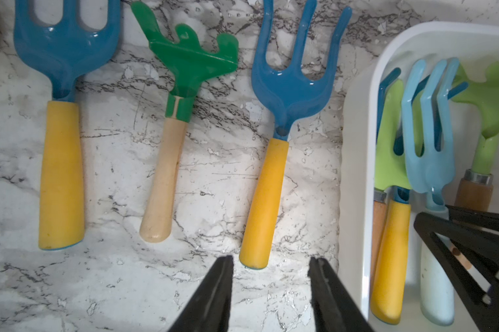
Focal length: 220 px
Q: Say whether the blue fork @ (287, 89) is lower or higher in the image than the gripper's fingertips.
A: higher
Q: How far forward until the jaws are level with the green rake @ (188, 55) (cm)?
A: 12.3 cm
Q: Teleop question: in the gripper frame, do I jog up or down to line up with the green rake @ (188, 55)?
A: up
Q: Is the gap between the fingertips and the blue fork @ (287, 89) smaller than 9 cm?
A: no
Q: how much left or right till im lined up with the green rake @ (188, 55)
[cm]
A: left: 6.5 cm
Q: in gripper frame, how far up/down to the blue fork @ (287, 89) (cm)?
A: up: 4.1 cm
